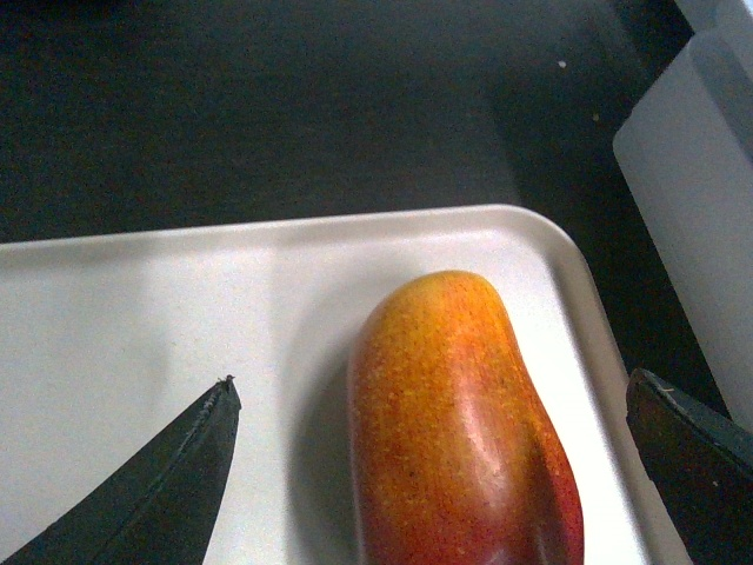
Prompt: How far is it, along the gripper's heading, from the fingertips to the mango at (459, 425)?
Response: 0.7 centimeters

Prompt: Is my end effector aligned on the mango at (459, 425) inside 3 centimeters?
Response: yes

